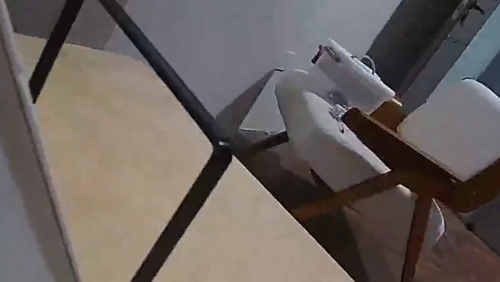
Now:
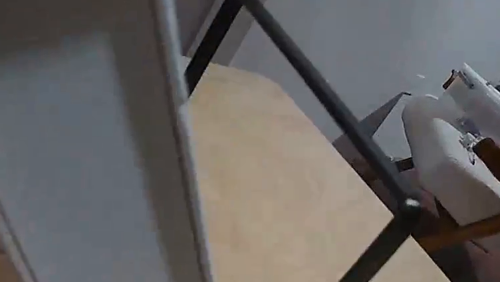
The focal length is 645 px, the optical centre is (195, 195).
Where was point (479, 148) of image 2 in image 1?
[347, 117]
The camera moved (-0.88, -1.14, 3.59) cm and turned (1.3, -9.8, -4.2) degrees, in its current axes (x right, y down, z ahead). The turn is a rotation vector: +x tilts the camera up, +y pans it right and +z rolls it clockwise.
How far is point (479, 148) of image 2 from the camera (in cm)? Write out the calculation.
In image 1: (347, 117)
Lens distortion: small
Without the rotation = (347, 117) rotated by (-1.3, 9.8, 4.2) degrees = (474, 144)
Parallax in x = 474 - 479 = -5 px, too small to triangulate
Estimated depth ≈ 191.9 cm
